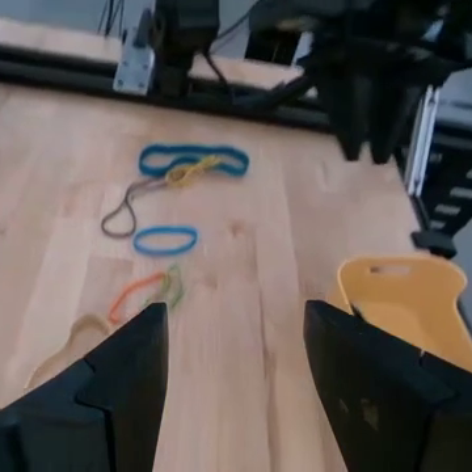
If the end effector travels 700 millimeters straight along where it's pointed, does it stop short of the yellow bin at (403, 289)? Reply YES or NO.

NO.

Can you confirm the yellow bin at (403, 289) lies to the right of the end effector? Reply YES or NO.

YES.

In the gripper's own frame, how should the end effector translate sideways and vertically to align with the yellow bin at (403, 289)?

212 millimeters right; 148 millimeters down.

